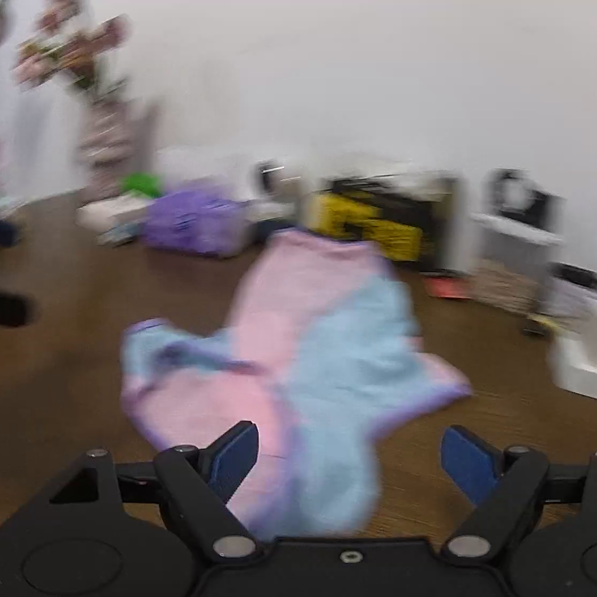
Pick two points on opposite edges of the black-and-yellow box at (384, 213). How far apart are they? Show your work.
Real span ~ 19.7 cm
Edge pixels: (317, 201), (449, 226)
Apparent span = sqrt((449 - 317)**2 + (226 - 201)**2) = 134 px
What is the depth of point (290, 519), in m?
0.24
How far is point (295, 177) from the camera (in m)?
0.64
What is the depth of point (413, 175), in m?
0.55
